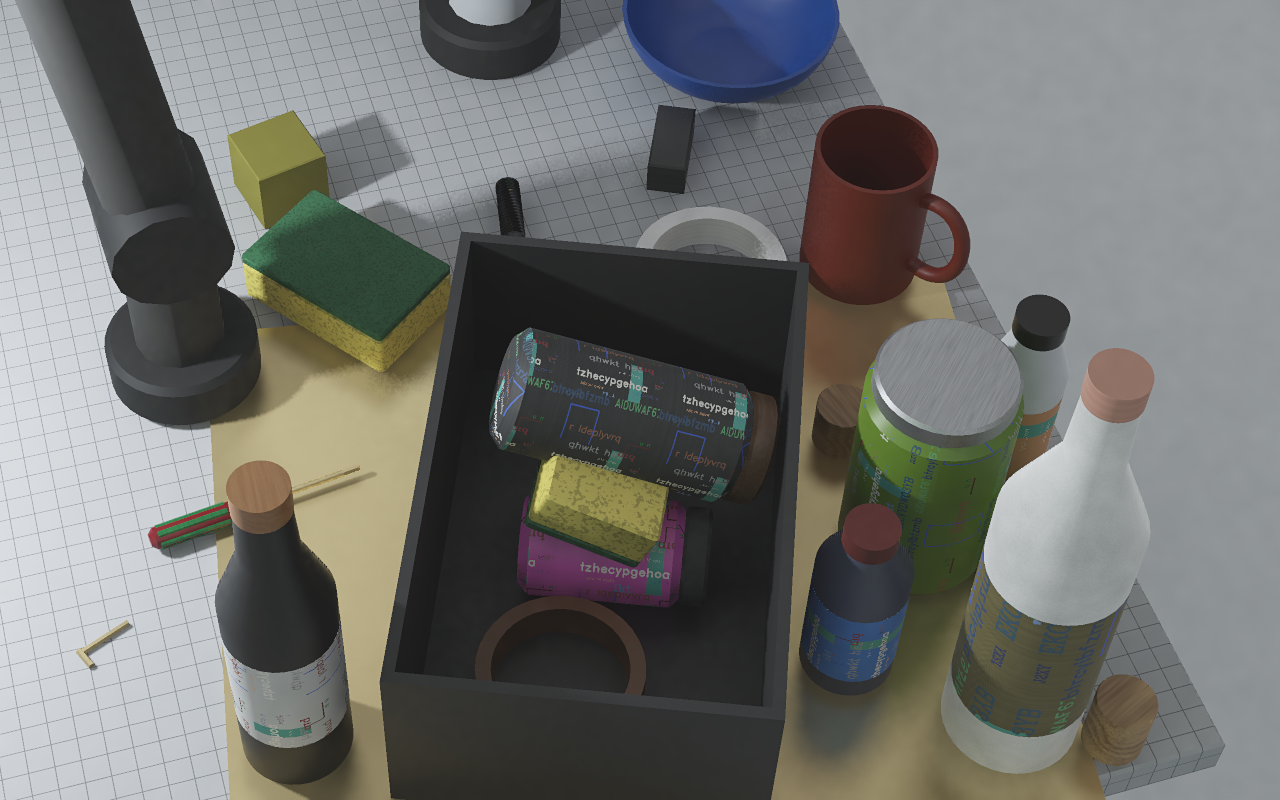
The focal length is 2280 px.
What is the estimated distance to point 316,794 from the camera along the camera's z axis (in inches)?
47.75

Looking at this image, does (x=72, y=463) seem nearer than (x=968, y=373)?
No

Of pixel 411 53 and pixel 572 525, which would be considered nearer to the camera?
pixel 572 525

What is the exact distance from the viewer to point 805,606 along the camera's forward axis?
51.12 inches

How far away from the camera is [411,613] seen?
1173 millimetres

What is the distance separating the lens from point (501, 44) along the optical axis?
1.527 m

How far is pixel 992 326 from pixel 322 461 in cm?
42.8

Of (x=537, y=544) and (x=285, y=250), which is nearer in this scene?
(x=537, y=544)

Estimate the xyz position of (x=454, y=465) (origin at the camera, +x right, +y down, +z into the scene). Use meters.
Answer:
(-0.108, 0.038, 1.324)

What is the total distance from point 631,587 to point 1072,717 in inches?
9.74

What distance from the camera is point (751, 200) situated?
4.903ft

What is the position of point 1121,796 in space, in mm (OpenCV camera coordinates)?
(454, 374, 2147)

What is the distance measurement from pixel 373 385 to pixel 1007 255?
1321mm

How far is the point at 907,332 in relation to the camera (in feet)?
4.022

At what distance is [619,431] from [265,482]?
0.230 meters

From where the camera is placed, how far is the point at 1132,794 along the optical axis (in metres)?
2.148

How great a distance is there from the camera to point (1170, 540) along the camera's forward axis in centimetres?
233.1
